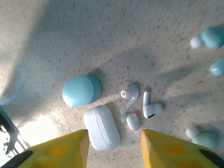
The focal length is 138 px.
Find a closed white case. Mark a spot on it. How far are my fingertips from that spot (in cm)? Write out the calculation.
Where the fingertips would meet: pixel (114, 136), depth: about 9.3 cm
Closed white case: pixel (102, 128), depth: about 17.4 cm
Ahead = object depth - fingertip depth = 17.4 - 9.3 = 8.1 cm
Right of the fingertips: about -1.4 cm
Down from the fingertips: about 1.9 cm
Distance = sqrt(ahead^2 + right^2 + down^2) = sqrt(8.1^2 + (-1.4)^2 + 1.9^2) = 8.4 cm
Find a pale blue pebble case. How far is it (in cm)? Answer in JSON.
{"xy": [81, 91], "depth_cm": 18.2}
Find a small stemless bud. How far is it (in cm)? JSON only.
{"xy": [132, 121], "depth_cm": 16.2}
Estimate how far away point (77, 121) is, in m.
0.224
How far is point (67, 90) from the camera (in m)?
0.194
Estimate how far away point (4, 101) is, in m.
0.342
